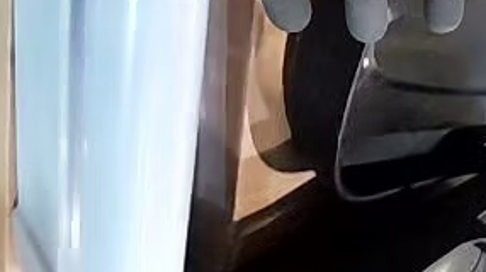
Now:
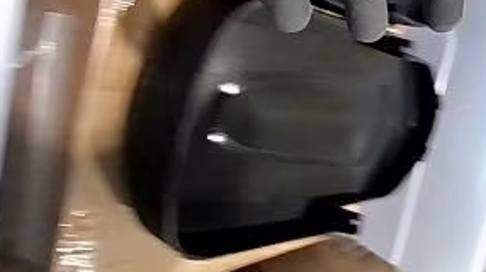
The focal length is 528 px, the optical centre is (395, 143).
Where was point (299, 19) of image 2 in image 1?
on the gripper
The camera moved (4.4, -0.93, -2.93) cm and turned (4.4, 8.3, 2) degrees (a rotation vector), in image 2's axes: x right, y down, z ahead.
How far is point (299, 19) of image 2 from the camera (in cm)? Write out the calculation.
Same point in image 1: it moves with the camera, so can't triangulate
Estimated depth ≈ 17.1 cm
